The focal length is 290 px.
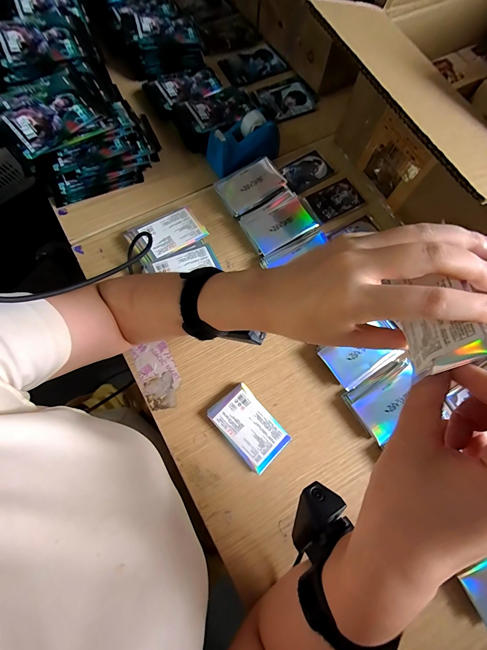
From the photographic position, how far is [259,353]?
39.6 centimetres

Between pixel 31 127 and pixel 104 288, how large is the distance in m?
0.288

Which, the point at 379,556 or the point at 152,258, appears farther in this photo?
the point at 152,258

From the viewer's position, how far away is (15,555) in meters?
0.152

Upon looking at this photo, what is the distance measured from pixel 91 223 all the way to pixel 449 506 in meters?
0.510

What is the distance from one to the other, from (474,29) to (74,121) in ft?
2.085

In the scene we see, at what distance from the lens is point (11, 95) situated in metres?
0.419

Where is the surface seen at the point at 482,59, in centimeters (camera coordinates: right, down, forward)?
(38.9, -43.0, 49.0)

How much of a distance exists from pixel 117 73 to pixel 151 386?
0.570 metres

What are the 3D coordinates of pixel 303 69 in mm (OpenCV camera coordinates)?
(110, -467, 551)

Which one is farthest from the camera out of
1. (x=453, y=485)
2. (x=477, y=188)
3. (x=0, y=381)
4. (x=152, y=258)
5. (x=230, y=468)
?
(x=152, y=258)

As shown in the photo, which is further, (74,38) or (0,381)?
(74,38)

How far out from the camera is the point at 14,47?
1.529 ft

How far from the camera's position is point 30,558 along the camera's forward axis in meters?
0.156

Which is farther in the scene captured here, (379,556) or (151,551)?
(151,551)

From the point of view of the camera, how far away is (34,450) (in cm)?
19.1

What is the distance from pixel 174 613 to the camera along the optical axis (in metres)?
0.203

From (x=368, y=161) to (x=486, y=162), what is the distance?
23.6cm

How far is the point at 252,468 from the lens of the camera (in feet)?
1.132

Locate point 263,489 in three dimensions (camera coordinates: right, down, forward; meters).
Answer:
(0.024, 0.203, 0.343)

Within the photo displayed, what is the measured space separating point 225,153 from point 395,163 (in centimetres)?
25.2

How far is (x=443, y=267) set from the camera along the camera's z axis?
15.6cm

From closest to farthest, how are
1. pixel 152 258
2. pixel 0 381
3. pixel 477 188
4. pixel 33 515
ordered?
pixel 33 515 → pixel 0 381 → pixel 477 188 → pixel 152 258
